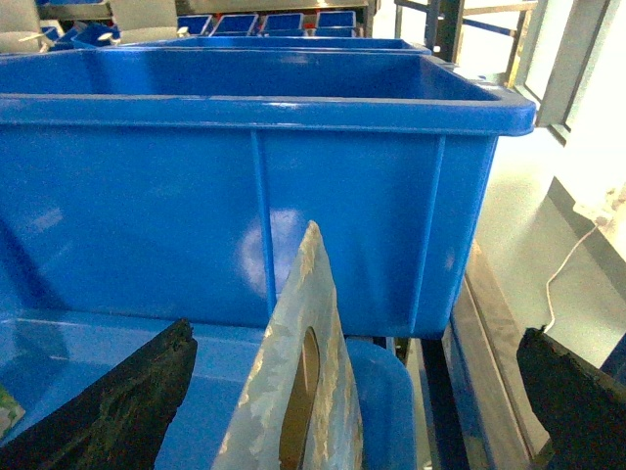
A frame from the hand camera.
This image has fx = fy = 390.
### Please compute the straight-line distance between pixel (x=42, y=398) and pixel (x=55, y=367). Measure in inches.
approx. 1.0 inches

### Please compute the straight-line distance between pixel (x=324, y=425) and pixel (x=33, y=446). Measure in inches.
approx. 3.2 inches

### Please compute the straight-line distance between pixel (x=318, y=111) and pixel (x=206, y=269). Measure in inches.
approx. 5.0 inches

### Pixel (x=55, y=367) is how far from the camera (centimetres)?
approx. 28.7 centimetres

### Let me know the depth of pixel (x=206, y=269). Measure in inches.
approx. 10.2 inches

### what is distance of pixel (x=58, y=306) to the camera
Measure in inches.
approx. 11.7 inches

